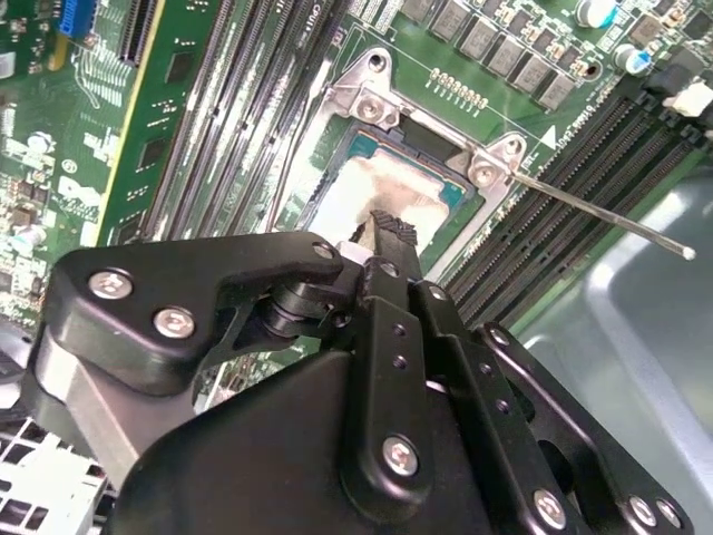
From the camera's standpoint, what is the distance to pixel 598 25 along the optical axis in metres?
0.126

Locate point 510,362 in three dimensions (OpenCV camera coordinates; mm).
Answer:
(39, 24, 109)

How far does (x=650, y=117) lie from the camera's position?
14.6cm

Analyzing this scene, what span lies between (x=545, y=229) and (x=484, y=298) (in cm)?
4.0

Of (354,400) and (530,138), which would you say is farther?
(530,138)

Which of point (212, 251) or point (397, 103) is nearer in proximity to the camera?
point (212, 251)

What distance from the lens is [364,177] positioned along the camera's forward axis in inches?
6.15

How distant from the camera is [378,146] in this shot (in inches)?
6.00

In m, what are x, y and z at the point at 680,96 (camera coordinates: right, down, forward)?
(0.098, -0.051, 0.131)

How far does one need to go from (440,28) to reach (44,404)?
13.4 cm

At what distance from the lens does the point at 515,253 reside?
0.176m

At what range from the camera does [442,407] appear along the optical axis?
0.287 ft

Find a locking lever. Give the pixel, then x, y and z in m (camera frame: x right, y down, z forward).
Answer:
(603, 212), at (0.065, -0.014, 0.114)

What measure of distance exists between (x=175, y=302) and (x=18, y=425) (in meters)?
0.244

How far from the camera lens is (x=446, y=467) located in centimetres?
7.4

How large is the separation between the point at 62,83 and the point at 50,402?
123 millimetres

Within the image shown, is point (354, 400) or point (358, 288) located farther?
point (358, 288)

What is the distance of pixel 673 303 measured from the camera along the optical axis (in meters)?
0.151
